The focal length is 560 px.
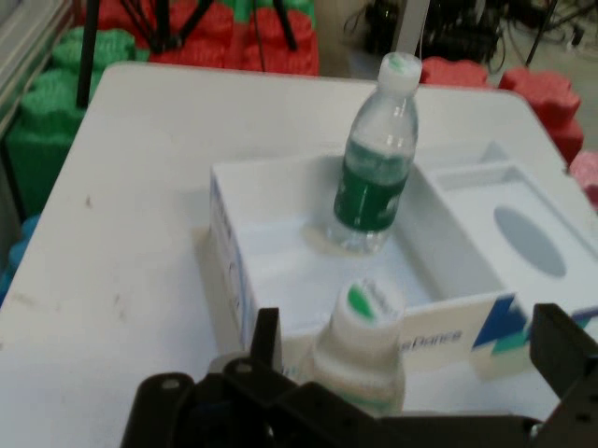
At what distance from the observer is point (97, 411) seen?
41.7cm

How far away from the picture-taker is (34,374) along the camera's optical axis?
435 millimetres

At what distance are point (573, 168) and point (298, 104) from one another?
615 millimetres

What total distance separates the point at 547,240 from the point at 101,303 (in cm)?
38.6

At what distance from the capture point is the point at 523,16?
2.473 meters

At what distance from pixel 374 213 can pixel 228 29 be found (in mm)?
652

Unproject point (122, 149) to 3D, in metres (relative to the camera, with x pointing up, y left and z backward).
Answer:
(0.085, 0.202, -0.649)

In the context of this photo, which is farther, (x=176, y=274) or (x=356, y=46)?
(x=356, y=46)

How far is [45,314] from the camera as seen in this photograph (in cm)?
47.8

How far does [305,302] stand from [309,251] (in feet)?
0.214

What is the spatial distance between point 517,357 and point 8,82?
748 mm

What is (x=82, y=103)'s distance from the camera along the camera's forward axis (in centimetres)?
78.8

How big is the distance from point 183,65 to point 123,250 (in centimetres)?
47.0

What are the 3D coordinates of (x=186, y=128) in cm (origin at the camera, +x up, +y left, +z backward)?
(11.7, 13.8, -69.2)

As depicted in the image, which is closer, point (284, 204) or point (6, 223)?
point (284, 204)

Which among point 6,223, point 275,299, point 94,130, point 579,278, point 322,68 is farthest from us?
point 322,68

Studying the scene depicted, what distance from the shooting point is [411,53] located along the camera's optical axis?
1.367 metres

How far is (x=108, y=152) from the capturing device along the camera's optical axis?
2.115 feet

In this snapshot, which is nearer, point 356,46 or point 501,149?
point 501,149

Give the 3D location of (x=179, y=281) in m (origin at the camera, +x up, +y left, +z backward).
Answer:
(-0.053, 0.109, -0.516)

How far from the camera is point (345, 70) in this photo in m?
1.988

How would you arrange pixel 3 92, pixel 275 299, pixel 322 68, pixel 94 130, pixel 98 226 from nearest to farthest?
pixel 275 299
pixel 98 226
pixel 94 130
pixel 3 92
pixel 322 68

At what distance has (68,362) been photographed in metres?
0.445
